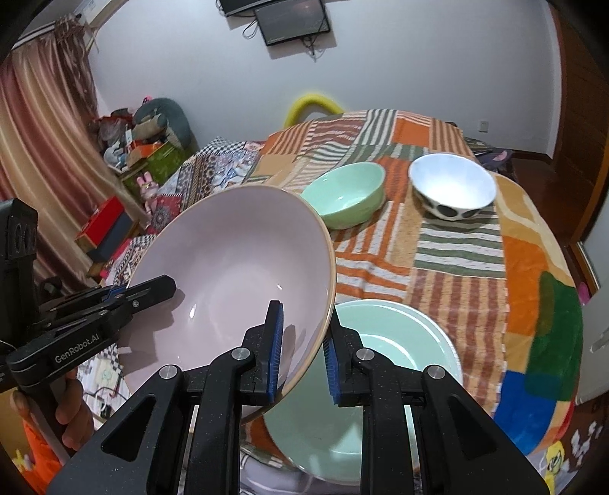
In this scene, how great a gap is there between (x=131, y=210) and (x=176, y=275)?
1.703 metres

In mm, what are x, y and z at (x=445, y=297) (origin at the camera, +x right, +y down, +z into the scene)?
(168, 50, 227)

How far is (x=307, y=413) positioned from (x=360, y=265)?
0.181m

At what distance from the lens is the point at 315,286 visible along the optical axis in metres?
0.120

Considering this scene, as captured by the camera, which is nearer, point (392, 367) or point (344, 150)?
point (392, 367)

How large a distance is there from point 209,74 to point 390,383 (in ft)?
5.818

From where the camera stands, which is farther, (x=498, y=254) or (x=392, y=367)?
(x=498, y=254)

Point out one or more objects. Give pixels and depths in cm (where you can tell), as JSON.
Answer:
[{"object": "large mint plate", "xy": [400, 362]}, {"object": "small mint bowl", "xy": [348, 194], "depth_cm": 39.2}, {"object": "striped patchwork cloth", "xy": [457, 267], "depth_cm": 24.4}]

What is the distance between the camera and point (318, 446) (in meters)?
0.166

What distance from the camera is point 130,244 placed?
774 millimetres

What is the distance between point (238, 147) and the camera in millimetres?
931

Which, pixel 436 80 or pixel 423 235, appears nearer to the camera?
pixel 423 235

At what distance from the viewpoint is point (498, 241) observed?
9.20 inches

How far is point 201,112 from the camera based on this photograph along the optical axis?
1385 millimetres

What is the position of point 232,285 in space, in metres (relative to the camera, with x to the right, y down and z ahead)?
(-0.049, 0.024, 0.171)

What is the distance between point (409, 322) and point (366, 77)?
1493 mm

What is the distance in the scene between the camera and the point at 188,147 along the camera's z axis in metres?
1.495

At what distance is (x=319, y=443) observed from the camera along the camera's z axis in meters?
0.168
